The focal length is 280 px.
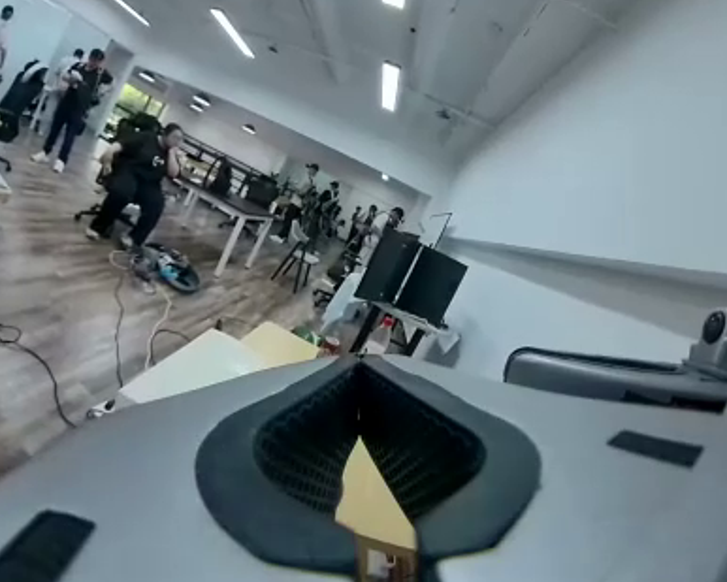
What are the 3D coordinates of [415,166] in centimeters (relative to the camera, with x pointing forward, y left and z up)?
(449.0, -91.0, 209.2)

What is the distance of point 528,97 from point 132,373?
3851mm

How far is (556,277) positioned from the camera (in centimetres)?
139.9

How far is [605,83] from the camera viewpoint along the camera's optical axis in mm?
1058

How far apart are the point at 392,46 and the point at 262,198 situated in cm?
292.3

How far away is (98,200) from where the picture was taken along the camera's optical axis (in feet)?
7.801

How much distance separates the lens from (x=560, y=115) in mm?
1550

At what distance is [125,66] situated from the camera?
3.568 metres

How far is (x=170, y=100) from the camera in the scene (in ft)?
14.173

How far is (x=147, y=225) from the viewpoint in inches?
85.50

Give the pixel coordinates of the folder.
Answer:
(194, 366)

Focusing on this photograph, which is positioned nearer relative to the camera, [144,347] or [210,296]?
[144,347]

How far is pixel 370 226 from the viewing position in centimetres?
437.4

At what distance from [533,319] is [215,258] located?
10.232ft

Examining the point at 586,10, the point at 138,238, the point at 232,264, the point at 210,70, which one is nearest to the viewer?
the point at 586,10

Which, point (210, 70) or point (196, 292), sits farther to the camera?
point (210, 70)

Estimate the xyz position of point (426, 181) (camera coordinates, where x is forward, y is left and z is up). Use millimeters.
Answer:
(4522, -1097, 1822)

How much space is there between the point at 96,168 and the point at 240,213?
299.2cm
